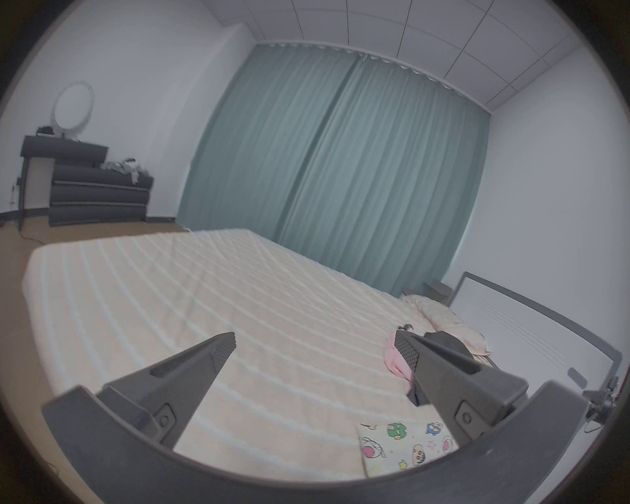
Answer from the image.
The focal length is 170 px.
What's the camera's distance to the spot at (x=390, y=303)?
roughly 1.09 m
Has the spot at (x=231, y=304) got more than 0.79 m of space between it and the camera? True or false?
false
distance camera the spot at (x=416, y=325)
roughly 0.85 m
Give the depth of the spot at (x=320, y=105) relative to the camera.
roughly 1.45 m
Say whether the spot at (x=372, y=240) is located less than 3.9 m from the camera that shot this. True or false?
true
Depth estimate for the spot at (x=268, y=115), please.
roughly 1.54 m
